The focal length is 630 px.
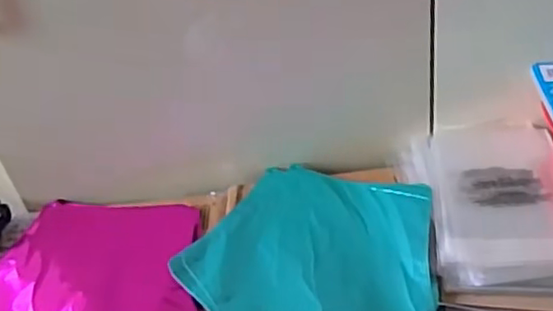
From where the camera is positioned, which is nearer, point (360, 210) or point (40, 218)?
point (360, 210)

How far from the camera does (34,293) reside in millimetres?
625

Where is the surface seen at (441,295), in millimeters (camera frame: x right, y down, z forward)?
(147, 122, 550)

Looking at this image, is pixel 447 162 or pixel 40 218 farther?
pixel 40 218

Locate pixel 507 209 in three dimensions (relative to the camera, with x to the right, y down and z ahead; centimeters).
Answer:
(22.4, 5.1, 59.1)

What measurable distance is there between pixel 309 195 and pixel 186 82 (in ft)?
0.71

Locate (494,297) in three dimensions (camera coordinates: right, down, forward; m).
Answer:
(0.192, 0.123, 0.543)

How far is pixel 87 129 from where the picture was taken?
73.7 cm

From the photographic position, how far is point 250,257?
2.016 feet

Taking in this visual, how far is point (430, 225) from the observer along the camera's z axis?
1.928ft

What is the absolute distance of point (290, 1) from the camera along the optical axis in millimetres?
753

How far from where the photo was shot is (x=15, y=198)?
72.6 cm

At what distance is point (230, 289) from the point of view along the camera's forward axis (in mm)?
592

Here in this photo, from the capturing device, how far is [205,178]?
0.77 metres

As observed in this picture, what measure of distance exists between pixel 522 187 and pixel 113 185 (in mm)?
459

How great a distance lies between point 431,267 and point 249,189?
23.1 cm

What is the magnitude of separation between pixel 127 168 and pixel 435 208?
368mm

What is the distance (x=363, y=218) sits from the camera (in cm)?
63.2

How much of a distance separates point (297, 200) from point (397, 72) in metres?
0.20

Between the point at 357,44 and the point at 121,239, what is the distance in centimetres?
34.6
